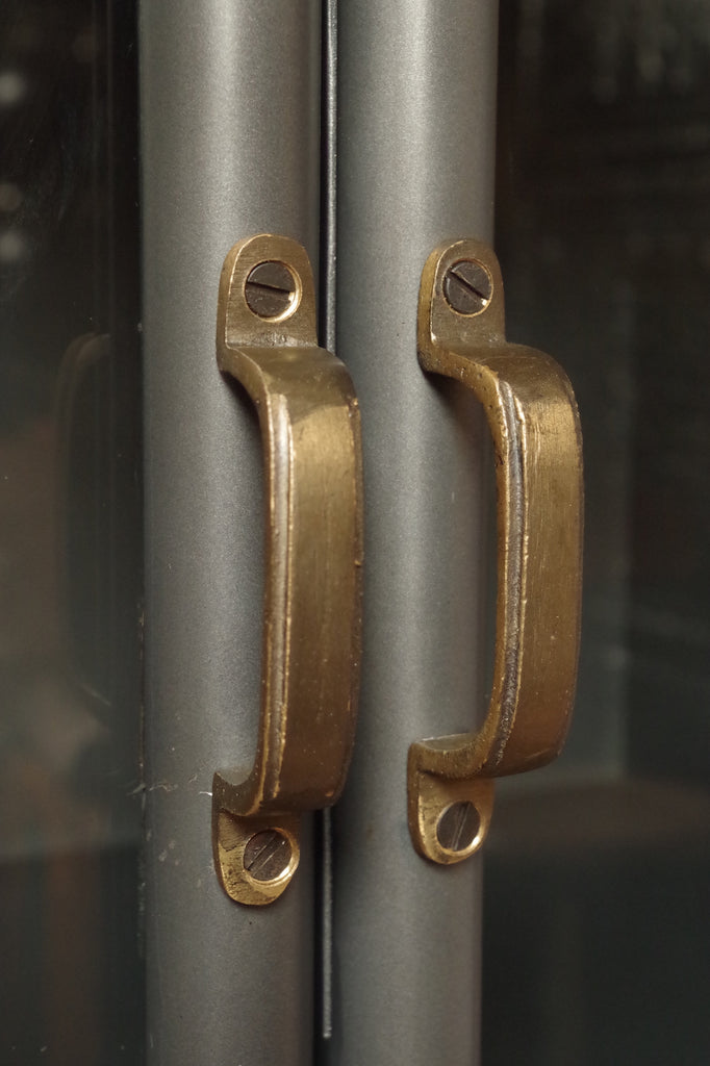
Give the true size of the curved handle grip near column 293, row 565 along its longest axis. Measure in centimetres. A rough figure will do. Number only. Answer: 10
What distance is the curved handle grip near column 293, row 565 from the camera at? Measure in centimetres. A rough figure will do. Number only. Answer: 30
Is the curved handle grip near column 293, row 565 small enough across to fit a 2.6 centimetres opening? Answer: Yes
